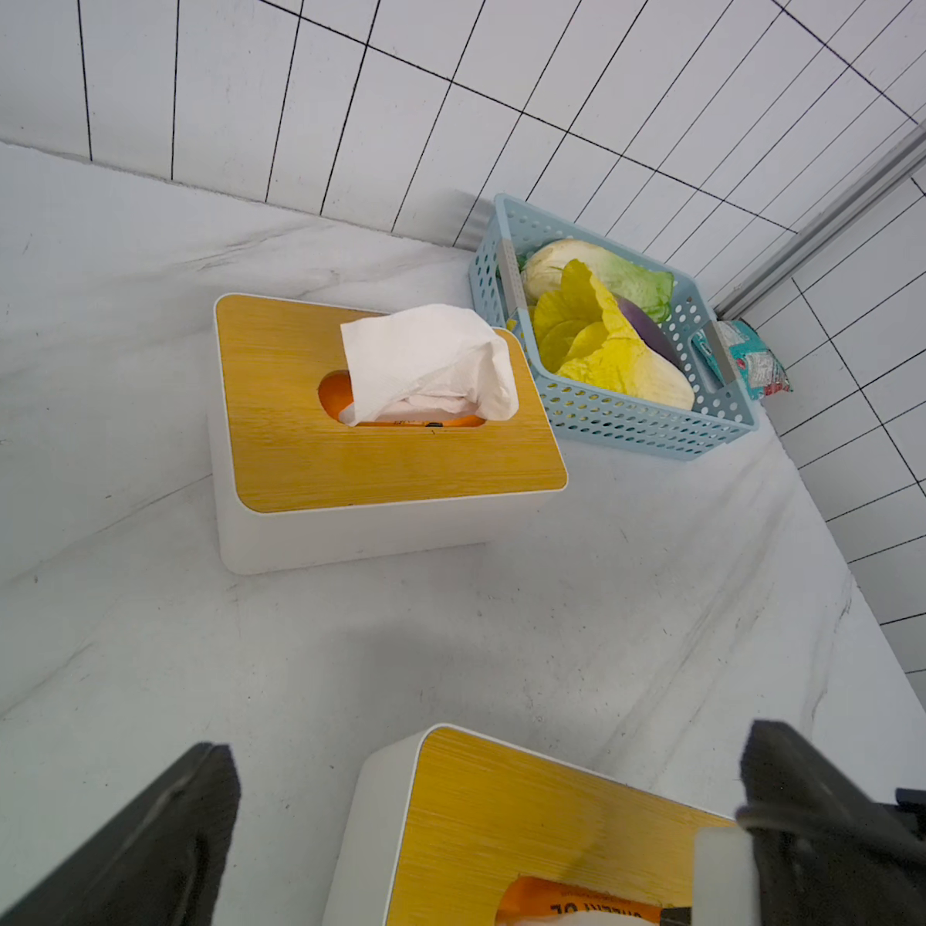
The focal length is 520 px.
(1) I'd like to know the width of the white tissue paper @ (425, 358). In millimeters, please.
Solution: 66
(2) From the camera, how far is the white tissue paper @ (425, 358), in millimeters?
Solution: 267
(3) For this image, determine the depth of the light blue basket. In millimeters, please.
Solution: 478
